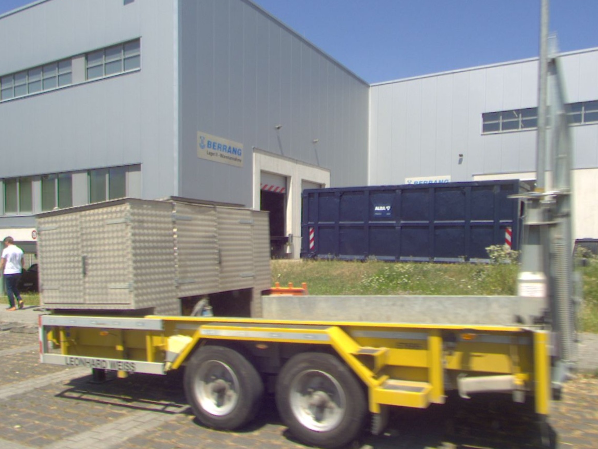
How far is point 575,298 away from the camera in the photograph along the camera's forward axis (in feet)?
11.0

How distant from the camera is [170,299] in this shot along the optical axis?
5.24 m

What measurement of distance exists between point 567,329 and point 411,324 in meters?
2.71

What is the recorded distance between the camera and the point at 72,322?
5.24m

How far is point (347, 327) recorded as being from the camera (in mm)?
6012

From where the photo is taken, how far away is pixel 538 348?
3140 mm

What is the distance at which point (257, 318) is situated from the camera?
6671 mm

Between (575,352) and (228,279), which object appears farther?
(228,279)

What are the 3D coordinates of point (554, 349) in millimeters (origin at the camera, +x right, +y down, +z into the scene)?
(1600, 754, 3124)

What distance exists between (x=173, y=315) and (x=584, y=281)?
372 cm

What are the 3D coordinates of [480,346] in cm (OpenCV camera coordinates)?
(128, 83, 352)

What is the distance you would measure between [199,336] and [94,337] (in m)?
1.57

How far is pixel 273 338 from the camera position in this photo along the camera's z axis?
4.05 m

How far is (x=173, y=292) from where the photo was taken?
5240mm

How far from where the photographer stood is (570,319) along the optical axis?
3.22 metres

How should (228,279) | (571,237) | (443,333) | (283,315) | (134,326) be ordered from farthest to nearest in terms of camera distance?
1. (283,315)
2. (228,279)
3. (443,333)
4. (134,326)
5. (571,237)

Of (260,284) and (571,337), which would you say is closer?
(571,337)

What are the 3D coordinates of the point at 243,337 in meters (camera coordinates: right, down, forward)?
(-0.47, 0.90, 4.18)

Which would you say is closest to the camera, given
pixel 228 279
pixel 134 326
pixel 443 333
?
pixel 134 326

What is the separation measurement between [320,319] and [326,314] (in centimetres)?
12

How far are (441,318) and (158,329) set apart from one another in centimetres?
309

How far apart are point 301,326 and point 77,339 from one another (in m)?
2.57
